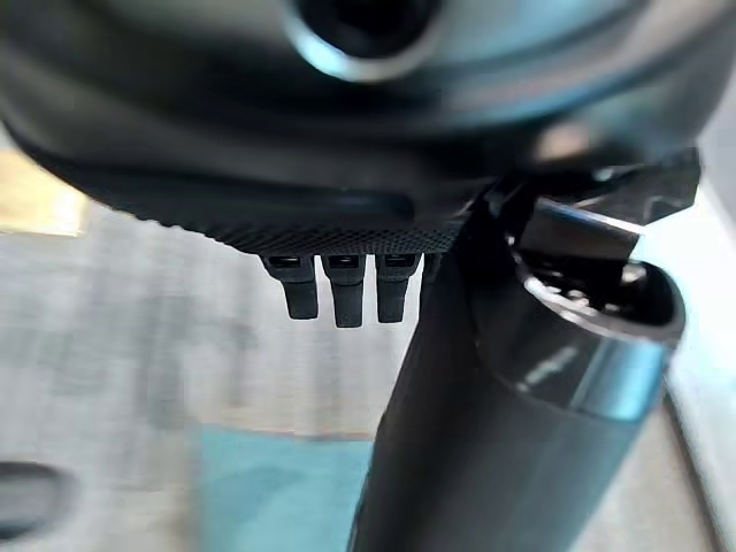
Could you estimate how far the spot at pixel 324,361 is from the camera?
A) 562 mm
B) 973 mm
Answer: A
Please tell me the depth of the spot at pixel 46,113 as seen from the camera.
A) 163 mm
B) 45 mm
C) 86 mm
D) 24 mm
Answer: B
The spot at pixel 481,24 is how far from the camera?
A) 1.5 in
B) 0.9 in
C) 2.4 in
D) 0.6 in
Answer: A
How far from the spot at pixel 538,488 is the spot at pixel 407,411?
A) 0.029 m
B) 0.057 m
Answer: A
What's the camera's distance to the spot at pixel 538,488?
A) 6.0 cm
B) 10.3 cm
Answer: A
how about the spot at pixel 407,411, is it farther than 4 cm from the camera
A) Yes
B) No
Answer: A
